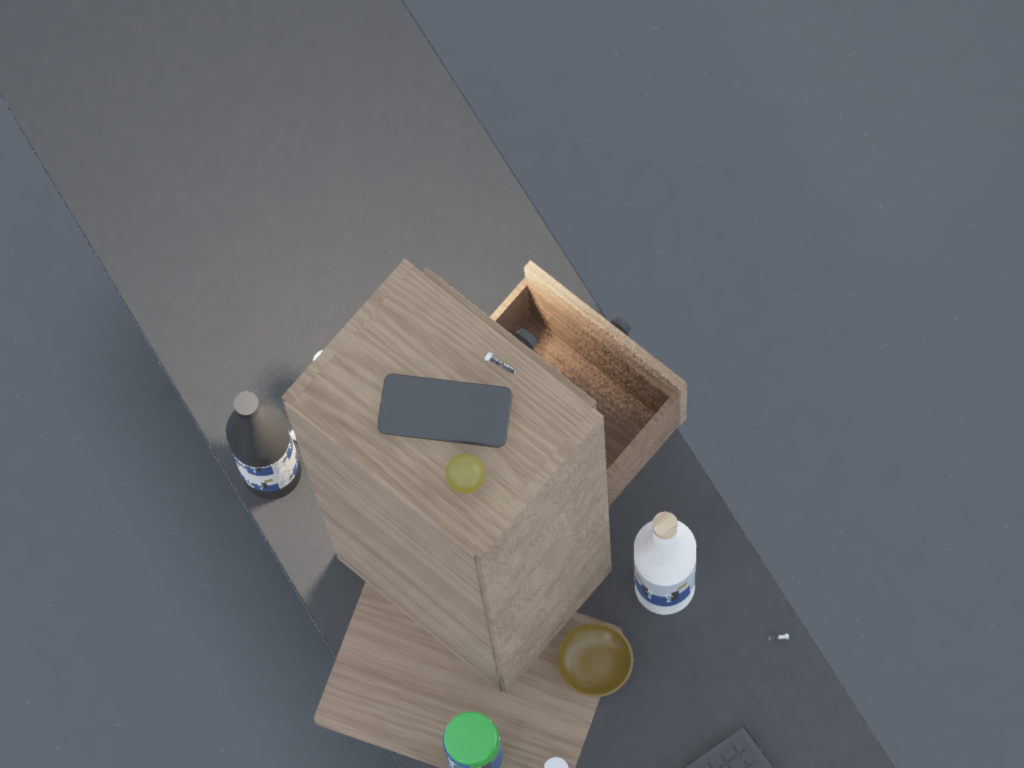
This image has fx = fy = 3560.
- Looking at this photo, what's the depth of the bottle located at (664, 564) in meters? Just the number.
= 4.30
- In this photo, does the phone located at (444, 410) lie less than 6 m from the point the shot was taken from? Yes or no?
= yes
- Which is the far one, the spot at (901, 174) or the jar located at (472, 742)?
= spot at (901, 174)
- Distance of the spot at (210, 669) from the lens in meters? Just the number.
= 5.43
